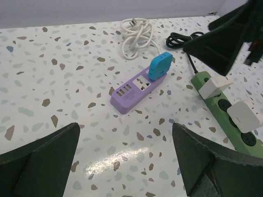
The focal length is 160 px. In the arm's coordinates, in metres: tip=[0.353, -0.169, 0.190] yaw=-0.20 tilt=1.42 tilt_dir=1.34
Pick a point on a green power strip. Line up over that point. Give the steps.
Green power strip: pixel (223, 112)
Spot straight below the gripper: (108, 164)
Offset right in the image ~ 0.264 m
Offset up in the image ~ 0.122 m
Image right, in the arm's axes = (cos(yaw), sin(yaw)) = (cos(-0.20), sin(-0.20)) = (0.980, -0.199)
Image up, in the arm's axes = (-sin(yaw), cos(yaw)) = (0.199, 0.980)
Move = offset right * image right + offset up * image up = 0.264 * (0.980, -0.199) + 0.122 * (0.199, 0.980) = (0.283, 0.067) m
New position = tip + move = (0.353, -0.169) + (0.283, 0.067) = (0.636, -0.102) m
Length of the move = sqrt(0.283**2 + 0.067**2) = 0.291 m
Lined up before the move (within 0.02 m)? 0.291 >= 0.02, so no
